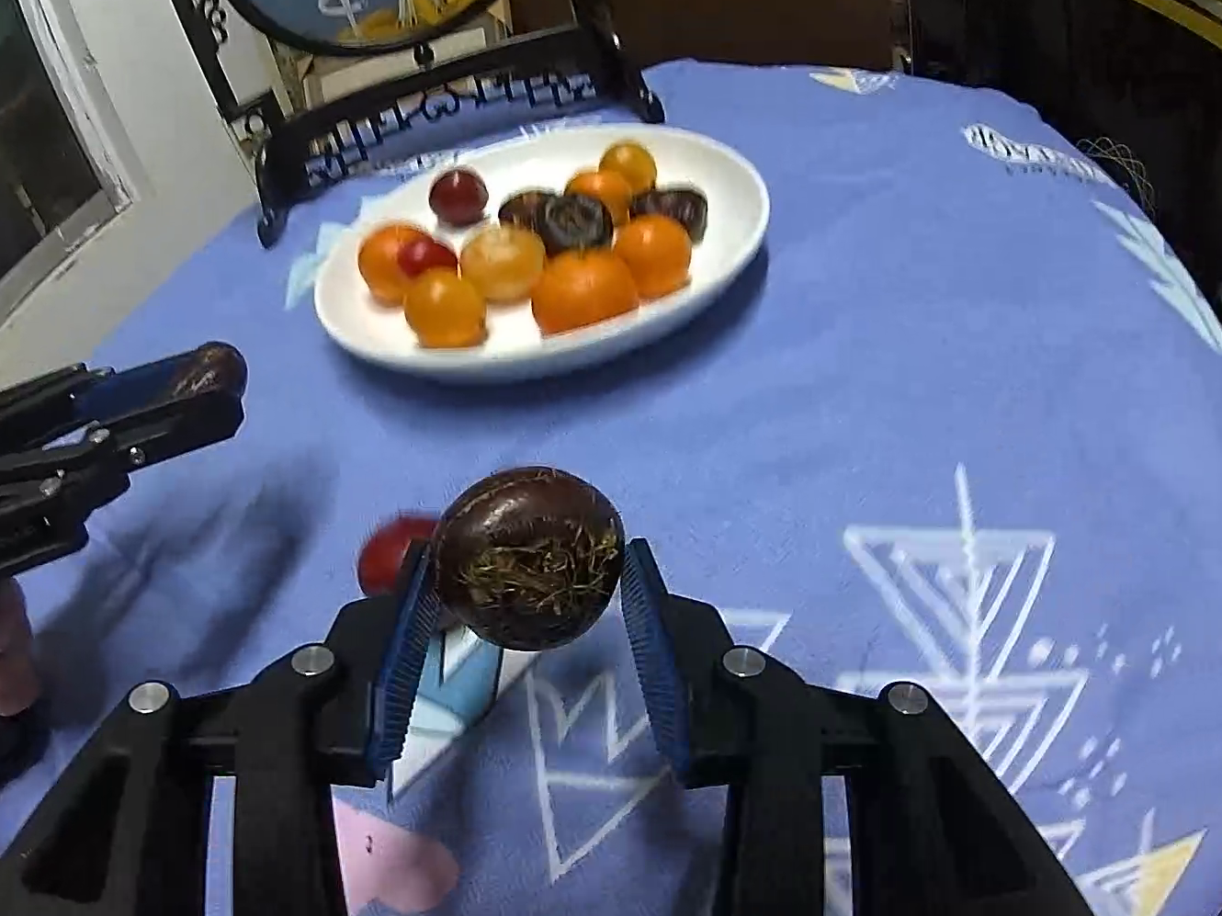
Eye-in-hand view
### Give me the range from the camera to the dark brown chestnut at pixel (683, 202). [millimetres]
284 millimetres

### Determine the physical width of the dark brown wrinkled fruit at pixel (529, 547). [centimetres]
3.8 centimetres

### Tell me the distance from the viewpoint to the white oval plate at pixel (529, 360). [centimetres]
21.7 centimetres

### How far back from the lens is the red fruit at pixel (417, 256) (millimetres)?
280 millimetres

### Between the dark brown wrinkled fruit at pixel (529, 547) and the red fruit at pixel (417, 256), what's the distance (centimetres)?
21.2 centimetres

